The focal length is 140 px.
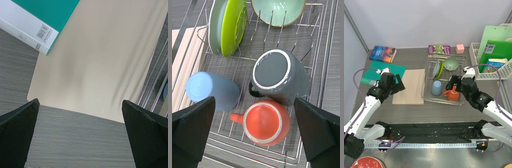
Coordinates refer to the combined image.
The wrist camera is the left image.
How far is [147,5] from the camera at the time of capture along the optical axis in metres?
0.29

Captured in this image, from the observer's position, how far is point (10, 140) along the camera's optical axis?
0.09m

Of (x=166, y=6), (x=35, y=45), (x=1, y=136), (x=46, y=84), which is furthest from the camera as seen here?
(x=166, y=6)

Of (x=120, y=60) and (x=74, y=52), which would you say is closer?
(x=74, y=52)

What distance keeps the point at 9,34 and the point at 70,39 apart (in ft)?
0.36

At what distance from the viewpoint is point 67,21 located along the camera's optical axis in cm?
26.3

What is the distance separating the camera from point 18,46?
0.818ft

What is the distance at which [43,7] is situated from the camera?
0.24 metres

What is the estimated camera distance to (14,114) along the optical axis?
98 millimetres

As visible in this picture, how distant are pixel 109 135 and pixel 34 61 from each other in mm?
237

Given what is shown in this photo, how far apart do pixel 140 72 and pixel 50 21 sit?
8.51 inches

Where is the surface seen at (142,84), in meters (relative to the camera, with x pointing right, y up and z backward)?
(0.134, -0.002, -0.313)

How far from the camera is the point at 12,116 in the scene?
9.4cm

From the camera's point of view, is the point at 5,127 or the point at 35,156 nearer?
the point at 5,127

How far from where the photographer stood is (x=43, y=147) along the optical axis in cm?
28.9

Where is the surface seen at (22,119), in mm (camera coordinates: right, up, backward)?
(-48, -27, -107)

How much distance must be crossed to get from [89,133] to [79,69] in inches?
5.78
